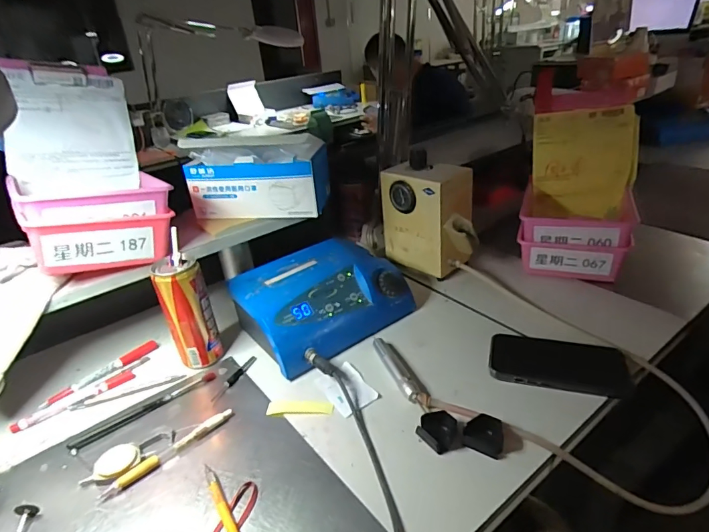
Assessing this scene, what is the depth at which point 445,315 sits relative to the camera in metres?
0.62

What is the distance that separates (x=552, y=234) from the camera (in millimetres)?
657

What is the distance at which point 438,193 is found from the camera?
64.1 cm

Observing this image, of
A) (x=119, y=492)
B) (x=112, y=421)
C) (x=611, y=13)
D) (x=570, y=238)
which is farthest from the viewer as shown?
(x=611, y=13)

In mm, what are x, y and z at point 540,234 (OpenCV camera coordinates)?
(277, -47, 661)

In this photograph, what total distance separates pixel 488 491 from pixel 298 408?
0.700ft

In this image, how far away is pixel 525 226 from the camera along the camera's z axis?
66.5 centimetres

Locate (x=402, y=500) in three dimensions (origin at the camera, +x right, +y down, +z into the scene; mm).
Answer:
(42, 207, 388)

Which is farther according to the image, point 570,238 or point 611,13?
point 611,13

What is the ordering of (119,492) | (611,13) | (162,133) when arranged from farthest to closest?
(162,133), (611,13), (119,492)

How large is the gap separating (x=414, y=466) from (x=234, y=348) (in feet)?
0.96

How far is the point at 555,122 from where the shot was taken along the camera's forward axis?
2.457 feet

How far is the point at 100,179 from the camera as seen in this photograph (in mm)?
591

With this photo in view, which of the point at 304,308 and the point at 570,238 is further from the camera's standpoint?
the point at 570,238

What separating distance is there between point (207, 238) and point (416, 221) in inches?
12.25

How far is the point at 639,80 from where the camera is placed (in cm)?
115.2

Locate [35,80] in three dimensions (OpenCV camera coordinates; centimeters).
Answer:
(-40.5, -23.5, 55.9)

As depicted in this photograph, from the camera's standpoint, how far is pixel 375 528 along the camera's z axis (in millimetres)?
367

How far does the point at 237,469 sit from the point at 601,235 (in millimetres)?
563

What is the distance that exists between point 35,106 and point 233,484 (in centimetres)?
51.6

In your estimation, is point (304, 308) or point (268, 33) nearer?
point (304, 308)

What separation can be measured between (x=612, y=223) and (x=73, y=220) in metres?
0.68

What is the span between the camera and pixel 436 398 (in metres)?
0.49
